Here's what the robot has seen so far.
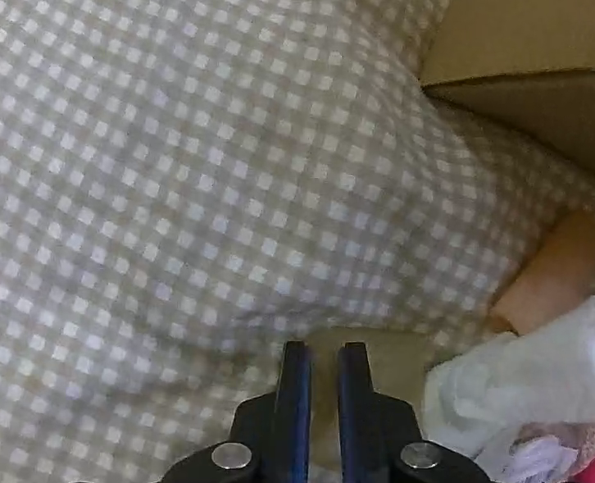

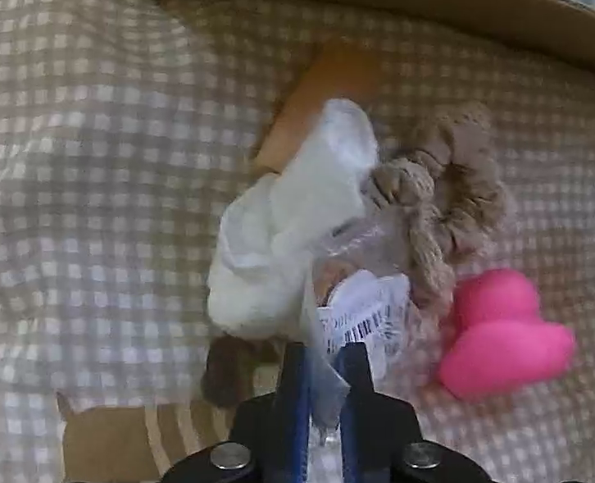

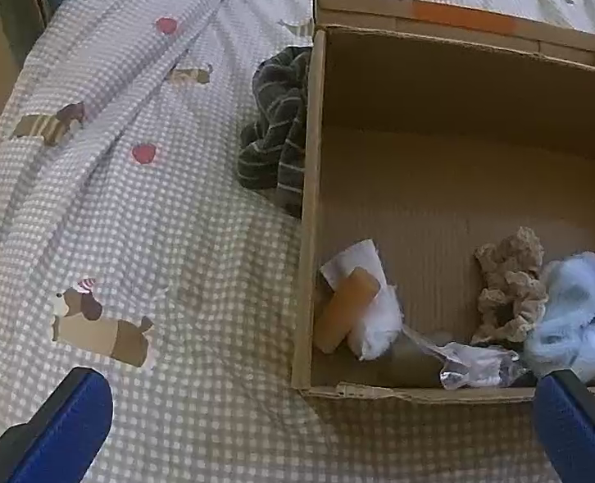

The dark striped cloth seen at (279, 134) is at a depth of 358 mm.
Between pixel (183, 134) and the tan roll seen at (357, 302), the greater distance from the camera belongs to pixel (183, 134).
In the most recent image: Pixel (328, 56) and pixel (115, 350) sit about 212 mm from each other.
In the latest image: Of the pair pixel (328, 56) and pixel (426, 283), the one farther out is pixel (426, 283).
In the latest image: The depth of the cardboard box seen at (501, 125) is 324 mm.
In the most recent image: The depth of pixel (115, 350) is 286 mm.
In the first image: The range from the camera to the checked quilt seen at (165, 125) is 132 mm.
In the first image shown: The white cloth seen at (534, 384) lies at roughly 112 mm from the camera.
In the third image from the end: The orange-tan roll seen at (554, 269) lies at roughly 145 mm from the camera.
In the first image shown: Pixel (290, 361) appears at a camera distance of 111 mm.
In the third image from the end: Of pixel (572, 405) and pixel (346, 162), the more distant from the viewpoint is pixel (346, 162).
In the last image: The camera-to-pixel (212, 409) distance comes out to 263 mm.
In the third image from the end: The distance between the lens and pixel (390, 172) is 133 mm.
